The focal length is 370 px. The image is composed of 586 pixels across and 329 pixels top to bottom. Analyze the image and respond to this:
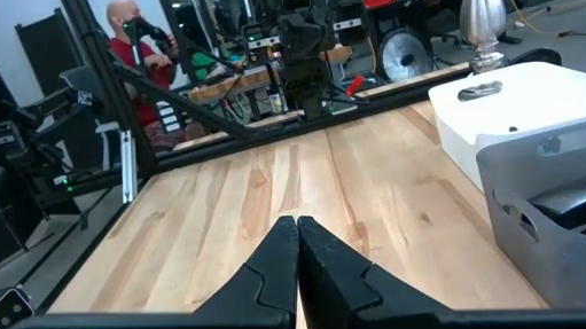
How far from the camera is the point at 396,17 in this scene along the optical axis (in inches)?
144.39

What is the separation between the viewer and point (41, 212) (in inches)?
127.69

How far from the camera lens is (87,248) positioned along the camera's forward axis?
54.9 cm

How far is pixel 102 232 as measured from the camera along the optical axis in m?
0.59

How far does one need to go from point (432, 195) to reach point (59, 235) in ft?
10.69

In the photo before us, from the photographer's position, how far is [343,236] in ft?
1.33

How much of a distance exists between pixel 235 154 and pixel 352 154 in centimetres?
26.2

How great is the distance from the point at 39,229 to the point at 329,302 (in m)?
3.81

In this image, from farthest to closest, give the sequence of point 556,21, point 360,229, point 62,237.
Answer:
point 556,21 → point 62,237 → point 360,229

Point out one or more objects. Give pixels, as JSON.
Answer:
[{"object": "person", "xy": [120, 13]}]

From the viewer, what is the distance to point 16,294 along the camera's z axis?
0.39 meters

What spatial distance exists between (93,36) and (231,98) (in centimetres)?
110.8

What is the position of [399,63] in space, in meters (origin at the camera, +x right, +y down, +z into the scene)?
(0.988, -0.938, 3.575)

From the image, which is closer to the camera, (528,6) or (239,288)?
(239,288)

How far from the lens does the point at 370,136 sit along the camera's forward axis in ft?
2.09

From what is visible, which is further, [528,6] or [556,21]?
[528,6]

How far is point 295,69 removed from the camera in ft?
2.29

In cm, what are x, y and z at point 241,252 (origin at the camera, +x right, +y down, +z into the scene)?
(-6.0, 10.3, 43.0)
